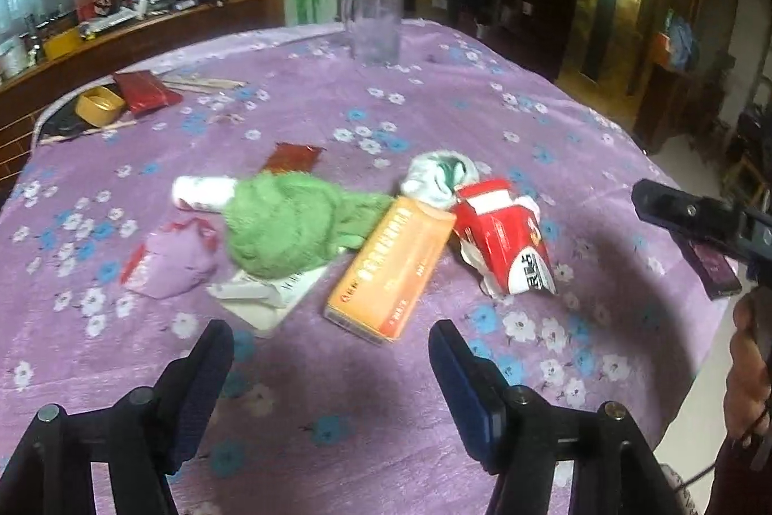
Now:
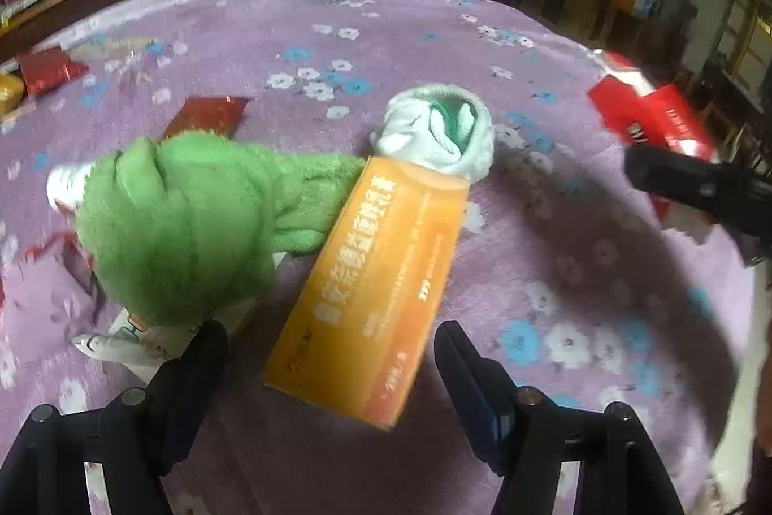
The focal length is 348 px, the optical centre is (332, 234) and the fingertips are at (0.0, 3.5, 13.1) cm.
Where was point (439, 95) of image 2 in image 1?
[443, 157]
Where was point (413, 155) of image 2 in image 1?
[422, 195]
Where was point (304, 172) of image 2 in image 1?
[357, 202]
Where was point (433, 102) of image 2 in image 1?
[440, 162]
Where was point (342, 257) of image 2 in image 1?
[376, 248]
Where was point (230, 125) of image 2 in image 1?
[308, 165]
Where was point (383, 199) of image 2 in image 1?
[403, 220]
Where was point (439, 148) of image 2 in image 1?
[438, 192]
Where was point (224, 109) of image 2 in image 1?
[306, 155]
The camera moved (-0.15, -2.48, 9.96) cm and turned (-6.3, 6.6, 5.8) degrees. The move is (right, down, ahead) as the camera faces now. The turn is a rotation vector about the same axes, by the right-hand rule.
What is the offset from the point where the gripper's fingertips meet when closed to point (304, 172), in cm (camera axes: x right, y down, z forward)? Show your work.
In image 1: (357, 202)
Lens distortion: small
Corrected for the turn = (357, 202) rotated by (6.3, -6.6, -5.8) degrees = (312, 163)
Parallax in y = 163 - 172 = -9 px, too small to triangulate
Depth ≈ 15.5 cm
Right of the camera = (x - centre x) · depth / focal length = (304 - 332) · 15.5 / 348 = -1.2 cm
Down from the camera = (y - centre y) · depth / focal length = (172 - 234) · 15.5 / 348 = -2.8 cm
From the fingertips = (right, down, depth) - fingertips = (-1.2, -2.8, 15.5) - (0.0, 3.5, 13.1) = (-1.2, -6.3, 2.4) cm
Between the fingers? no
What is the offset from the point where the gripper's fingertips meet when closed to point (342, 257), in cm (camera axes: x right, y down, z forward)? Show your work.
In image 1: (376, 248)
Lens distortion: small
Corrected for the turn = (376, 248) rotated by (6.3, -6.6, -5.8) degrees = (335, 207)
Parallax in y = 207 - 257 = -50 px
Pixels from centre = 207 - 234 = -27 px
Depth = (focal length · move down - pixels from centre · move ahead) / parallax = (348 · (-2.48) - (-27) · 9.96) / (-50) = (-863.04 - (-268.92)) / (-50) = -594.12 / (-50) = 11.9 cm
Right of the camera = (x - centre x) · depth / focal length = (342 - 332) · 11.9 / 348 = 0.3 cm
Down from the camera = (y - centre y) · depth / focal length = (257 - 234) · 11.9 / 348 = 0.8 cm
From the fingertips = (right, down, depth) - fingertips = (0.3, 0.8, 11.9) - (0.0, 3.5, 13.1) = (0.3, -2.7, -1.2) cm
Between the fingers? no
